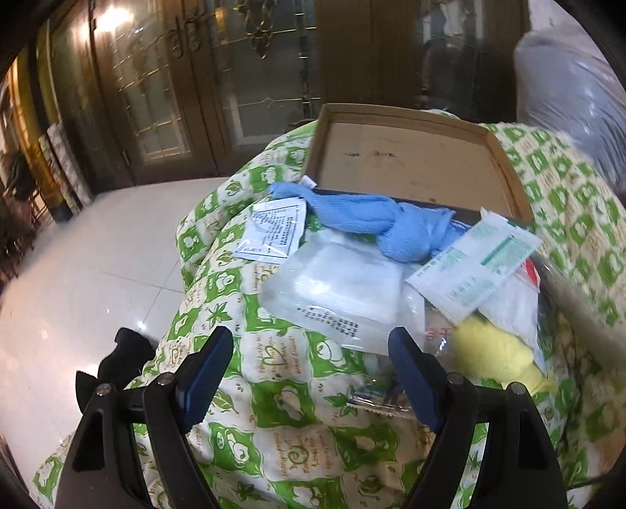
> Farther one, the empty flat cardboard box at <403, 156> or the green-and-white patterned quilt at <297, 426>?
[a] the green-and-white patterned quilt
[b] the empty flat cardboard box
b
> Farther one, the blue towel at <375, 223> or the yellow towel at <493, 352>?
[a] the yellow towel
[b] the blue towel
b
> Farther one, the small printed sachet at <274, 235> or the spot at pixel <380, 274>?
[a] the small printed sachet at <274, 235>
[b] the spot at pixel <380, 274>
a
